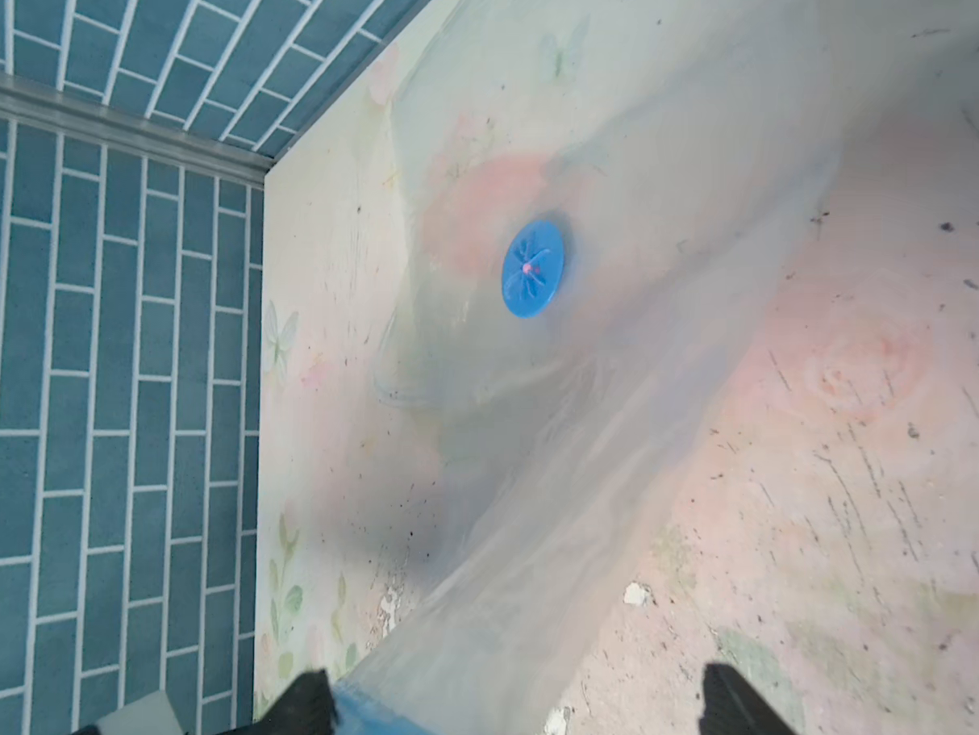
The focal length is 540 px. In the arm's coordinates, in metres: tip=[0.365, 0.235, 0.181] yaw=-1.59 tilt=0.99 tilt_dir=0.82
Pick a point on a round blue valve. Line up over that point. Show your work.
Round blue valve: at (534, 257)
Where the gripper would land: (841, 570)
Offset right in the image ≈ -0.155 m
Offset up in the image ≈ 0.152 m
Image right, in the arm's axes = (cos(yaw), sin(yaw)) = (cos(-1.59), sin(-1.59)) = (-0.019, -1.000)
Image up, in the arm's axes = (-sin(yaw), cos(yaw)) = (1.000, -0.019)
Move = offset right × image right + offset up × image up = -0.155 × (-0.019, -1.000) + 0.152 × (1.000, -0.019) = (0.155, 0.152) m
Target = tip + move = (0.365, 0.235) + (0.155, 0.152) = (0.520, 0.387) m
Length of the move = √(0.155² + 0.152²) = 0.217 m
Already lined up (within 0.02 m)? 0.217 ≥ 0.02, so no
